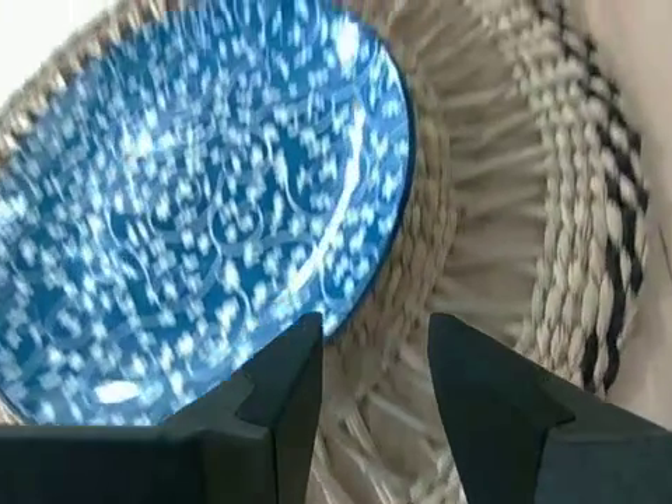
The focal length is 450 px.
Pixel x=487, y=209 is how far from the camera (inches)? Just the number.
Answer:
6.7
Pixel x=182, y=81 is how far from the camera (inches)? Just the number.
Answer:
9.6
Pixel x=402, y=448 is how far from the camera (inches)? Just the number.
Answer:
5.8
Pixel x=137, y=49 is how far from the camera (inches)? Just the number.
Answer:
10.1
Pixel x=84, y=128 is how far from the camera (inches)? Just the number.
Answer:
10.0
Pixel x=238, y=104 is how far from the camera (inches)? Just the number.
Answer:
8.8
